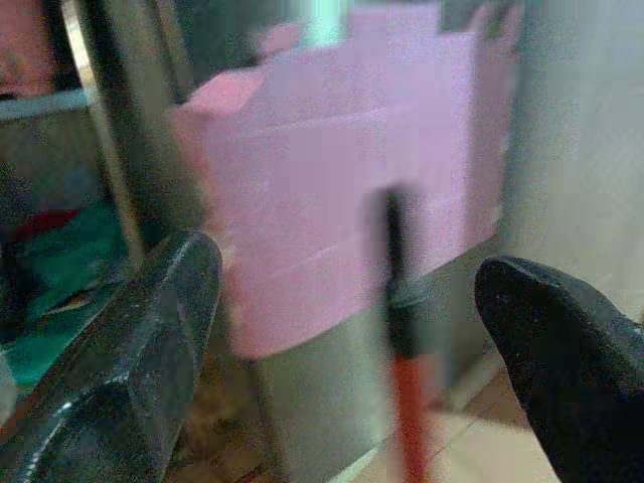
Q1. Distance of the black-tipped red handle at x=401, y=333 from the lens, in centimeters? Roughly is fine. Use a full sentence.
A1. From the viewpoint of this photo, the black-tipped red handle at x=401, y=333 is 20 centimeters away.

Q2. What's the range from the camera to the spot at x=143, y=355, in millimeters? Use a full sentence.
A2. Relative to the camera, the spot at x=143, y=355 sits at a depth of 61 millimeters.

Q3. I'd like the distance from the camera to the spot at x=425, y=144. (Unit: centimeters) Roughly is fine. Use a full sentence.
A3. The estimated depth of the spot at x=425, y=144 from the camera is 64 centimeters.

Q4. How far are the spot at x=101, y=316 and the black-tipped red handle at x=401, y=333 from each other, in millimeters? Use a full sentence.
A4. The vector from the spot at x=101, y=316 to the black-tipped red handle at x=401, y=333 has a length of 151 millimeters.

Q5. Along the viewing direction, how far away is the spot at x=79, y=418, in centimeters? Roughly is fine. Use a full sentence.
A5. The spot at x=79, y=418 has a depth from the camera of 5 centimeters.

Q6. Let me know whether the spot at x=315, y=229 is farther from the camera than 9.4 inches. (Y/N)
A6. Y.

